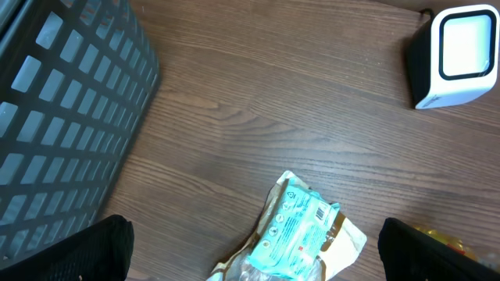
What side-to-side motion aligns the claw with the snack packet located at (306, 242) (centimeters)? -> right: 7.3 centimeters
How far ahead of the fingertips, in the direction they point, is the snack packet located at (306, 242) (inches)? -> around 6.7 inches
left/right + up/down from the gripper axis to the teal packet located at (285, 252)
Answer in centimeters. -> right: 4.5 centimeters / down: 20.3 centimeters
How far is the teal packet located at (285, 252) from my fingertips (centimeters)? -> around 26.3 centimeters
